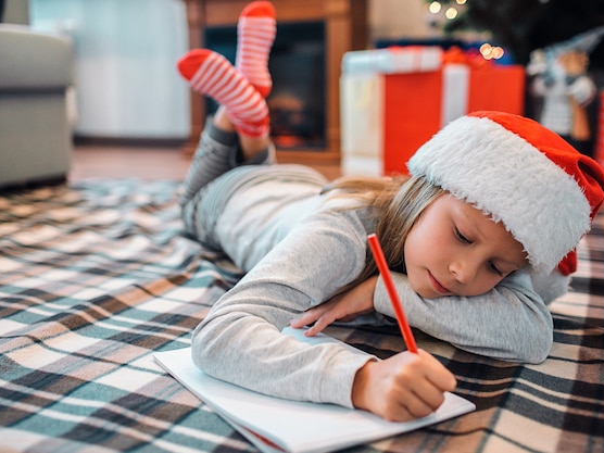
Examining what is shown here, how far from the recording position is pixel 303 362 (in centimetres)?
56

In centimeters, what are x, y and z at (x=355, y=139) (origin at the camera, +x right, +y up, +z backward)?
(18, 29, -207)

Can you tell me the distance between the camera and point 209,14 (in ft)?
8.71

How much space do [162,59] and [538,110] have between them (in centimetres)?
192

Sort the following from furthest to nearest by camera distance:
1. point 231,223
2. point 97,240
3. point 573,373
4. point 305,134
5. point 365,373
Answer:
point 305,134
point 97,240
point 231,223
point 573,373
point 365,373

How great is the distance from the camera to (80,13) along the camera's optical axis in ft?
10.4

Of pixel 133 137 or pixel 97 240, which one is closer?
pixel 97 240

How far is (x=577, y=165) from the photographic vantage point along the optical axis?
24.7 inches

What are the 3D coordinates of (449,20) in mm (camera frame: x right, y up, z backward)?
(501, 703, -2088)

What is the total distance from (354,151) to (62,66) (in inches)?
37.3

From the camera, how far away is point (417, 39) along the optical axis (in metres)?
2.36

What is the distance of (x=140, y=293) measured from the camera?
0.91 meters

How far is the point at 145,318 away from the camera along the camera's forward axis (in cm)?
82

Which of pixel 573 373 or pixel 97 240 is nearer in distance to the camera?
pixel 573 373

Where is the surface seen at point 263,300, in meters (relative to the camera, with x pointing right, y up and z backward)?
(-0.04, -0.08, -0.63)

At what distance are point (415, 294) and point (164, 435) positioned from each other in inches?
12.8

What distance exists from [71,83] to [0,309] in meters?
1.17

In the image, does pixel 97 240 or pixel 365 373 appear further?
pixel 97 240

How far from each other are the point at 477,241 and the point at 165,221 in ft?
3.04

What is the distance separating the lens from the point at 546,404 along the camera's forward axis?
0.61 meters

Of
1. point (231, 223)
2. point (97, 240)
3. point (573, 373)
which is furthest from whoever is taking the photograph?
point (97, 240)

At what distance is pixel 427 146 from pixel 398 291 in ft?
0.57

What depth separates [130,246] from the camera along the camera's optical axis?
1.20 metres
